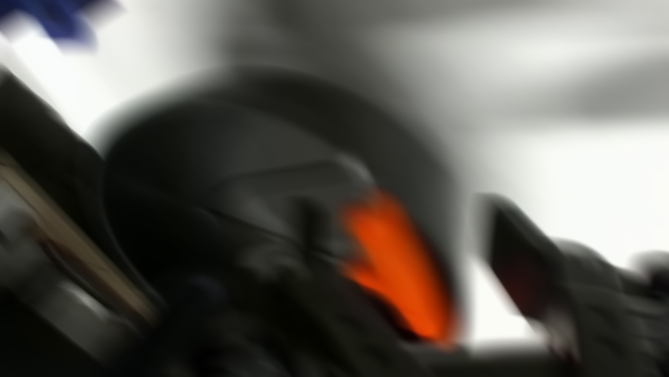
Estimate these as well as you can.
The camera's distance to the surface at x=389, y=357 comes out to 8.1 cm.
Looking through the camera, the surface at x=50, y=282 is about 101.2 cm away.
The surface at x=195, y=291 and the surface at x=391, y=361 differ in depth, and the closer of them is the surface at x=391, y=361.
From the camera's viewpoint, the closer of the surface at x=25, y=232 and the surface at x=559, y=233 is the surface at x=559, y=233.
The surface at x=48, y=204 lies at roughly 85.1 cm from the camera.
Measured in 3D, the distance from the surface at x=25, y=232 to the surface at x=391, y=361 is 106.4 cm.
